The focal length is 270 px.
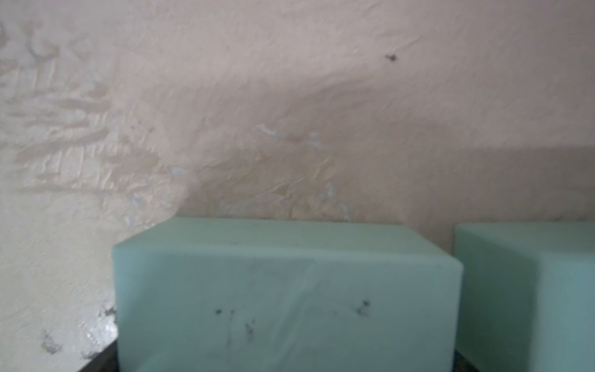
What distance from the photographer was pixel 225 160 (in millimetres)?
106

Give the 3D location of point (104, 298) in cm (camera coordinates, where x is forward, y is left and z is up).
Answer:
(11.0, 8.4, -4.5)

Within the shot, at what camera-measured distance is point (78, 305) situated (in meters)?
0.110

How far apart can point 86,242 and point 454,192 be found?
15.1cm

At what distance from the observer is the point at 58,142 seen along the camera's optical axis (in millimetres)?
104

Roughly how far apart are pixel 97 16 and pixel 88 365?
114 millimetres

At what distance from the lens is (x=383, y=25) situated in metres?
0.104

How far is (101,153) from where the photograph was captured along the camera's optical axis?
0.105 m

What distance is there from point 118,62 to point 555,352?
0.166 metres

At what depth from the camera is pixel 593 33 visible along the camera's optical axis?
0.348 feet

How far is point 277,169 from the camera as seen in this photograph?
10.7 cm

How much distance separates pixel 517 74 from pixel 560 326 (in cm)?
8.0

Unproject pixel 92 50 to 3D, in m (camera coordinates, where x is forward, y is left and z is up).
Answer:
(0.102, 0.080, 0.049)

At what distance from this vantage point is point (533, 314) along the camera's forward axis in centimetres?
7.5

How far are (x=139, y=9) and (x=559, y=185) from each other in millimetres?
170

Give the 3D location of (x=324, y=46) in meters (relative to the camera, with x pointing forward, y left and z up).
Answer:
(0.104, -0.009, 0.049)

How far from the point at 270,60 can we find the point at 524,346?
11.5cm

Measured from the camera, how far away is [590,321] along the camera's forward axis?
0.076 m
